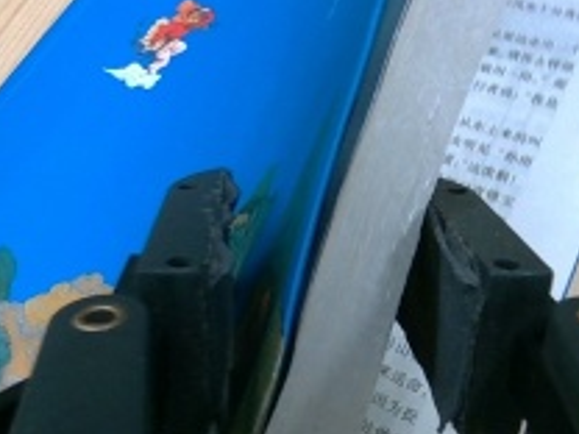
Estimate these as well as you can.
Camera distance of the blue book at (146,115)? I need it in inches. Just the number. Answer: 8
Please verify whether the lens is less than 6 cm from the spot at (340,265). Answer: No
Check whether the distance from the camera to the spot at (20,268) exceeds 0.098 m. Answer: Yes
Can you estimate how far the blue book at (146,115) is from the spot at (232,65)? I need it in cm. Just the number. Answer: 3
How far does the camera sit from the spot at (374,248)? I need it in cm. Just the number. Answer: 10
